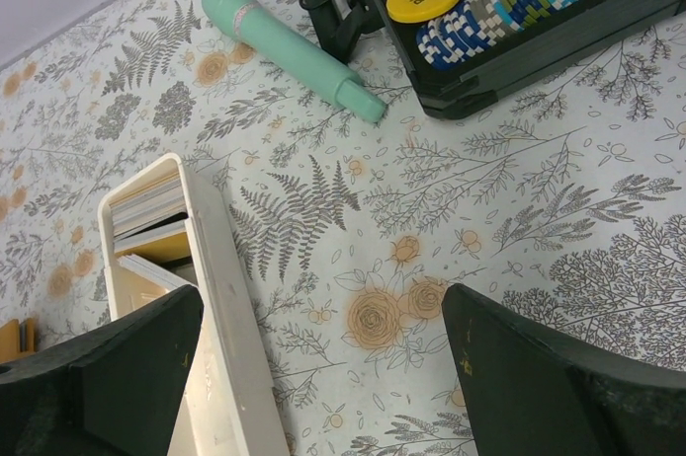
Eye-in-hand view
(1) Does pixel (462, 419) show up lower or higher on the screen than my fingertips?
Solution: Pixel (462, 419) is lower in the camera image.
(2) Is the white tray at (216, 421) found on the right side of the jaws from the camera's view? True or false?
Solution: false
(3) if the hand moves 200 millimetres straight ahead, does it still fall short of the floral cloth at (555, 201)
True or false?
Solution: false
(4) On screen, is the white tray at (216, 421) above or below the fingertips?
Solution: In the picture, the white tray at (216, 421) is below the fingertips.
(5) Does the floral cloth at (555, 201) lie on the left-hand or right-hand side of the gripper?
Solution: Right, I think.
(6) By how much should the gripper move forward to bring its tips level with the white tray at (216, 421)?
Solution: I'd say 2.6 centimetres.
